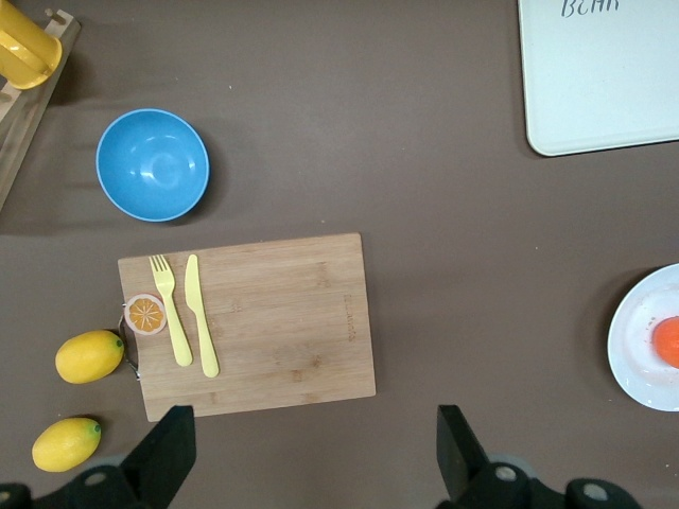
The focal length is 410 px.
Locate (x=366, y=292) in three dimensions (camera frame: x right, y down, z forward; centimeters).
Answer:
(3.3, 4.7, 58.4)

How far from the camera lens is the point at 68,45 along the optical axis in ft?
1.68

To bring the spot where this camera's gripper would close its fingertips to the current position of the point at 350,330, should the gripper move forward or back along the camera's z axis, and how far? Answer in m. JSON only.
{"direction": "forward", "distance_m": 0.412}

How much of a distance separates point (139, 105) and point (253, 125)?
15.0cm

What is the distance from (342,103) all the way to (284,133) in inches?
3.39

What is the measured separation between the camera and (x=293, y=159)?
0.56m

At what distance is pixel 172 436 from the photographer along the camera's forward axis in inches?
5.14

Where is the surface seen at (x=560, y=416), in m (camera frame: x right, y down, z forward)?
(0.334, 0.241, 0.625)

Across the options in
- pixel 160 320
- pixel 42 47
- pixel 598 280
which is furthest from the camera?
pixel 598 280

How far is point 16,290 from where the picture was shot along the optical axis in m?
0.56

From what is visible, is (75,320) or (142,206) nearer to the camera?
(142,206)

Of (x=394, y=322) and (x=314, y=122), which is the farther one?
(x=394, y=322)

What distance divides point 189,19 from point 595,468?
2.885 ft

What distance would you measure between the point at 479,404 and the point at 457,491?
0.55 metres

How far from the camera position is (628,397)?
62.6 cm

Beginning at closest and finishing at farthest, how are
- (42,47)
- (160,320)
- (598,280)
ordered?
(42,47)
(160,320)
(598,280)

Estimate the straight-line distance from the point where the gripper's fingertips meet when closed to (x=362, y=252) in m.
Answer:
0.41

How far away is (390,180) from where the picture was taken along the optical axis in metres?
0.56

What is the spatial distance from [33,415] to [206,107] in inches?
19.80

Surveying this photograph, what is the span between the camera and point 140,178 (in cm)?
53.1

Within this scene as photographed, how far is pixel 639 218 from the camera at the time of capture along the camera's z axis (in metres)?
0.59

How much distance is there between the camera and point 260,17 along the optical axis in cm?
52.9

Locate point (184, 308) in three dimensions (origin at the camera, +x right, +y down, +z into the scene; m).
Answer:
(-0.217, 0.067, 0.559)

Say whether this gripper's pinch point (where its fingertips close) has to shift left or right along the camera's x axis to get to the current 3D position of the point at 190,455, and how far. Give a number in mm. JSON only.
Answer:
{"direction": "left", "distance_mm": 44}

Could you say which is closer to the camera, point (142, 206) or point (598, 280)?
point (142, 206)

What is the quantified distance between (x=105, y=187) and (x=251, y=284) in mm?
215

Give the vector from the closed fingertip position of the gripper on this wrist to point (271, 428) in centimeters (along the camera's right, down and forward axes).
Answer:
(-9.6, 18.9, 44.1)
